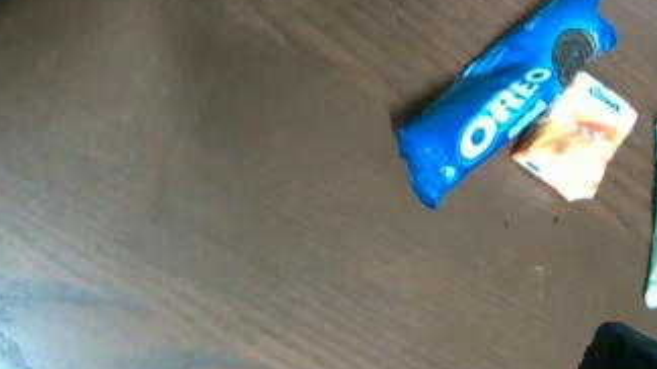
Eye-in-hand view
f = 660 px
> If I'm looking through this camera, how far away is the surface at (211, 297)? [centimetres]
39.1 centimetres.
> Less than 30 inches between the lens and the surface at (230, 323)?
Yes.
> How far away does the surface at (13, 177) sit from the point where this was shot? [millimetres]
356 millimetres.
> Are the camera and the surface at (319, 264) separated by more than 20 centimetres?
Yes.
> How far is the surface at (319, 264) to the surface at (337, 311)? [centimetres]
3.1 centimetres.
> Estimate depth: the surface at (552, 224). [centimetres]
47.0 centimetres.
